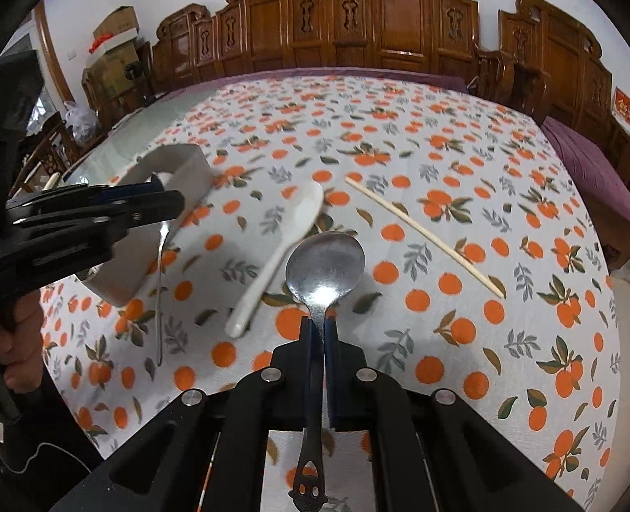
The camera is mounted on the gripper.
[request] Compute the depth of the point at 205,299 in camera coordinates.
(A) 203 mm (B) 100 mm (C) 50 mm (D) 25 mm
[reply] (A) 203 mm
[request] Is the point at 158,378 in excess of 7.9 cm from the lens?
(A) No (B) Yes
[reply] (B) Yes
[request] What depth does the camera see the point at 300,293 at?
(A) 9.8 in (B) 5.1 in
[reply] (B) 5.1 in
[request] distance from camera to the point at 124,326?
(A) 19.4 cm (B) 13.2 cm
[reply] (A) 19.4 cm
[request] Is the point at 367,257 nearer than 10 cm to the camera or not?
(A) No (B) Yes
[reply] (A) No
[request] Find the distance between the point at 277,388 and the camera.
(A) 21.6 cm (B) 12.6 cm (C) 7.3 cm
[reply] (C) 7.3 cm
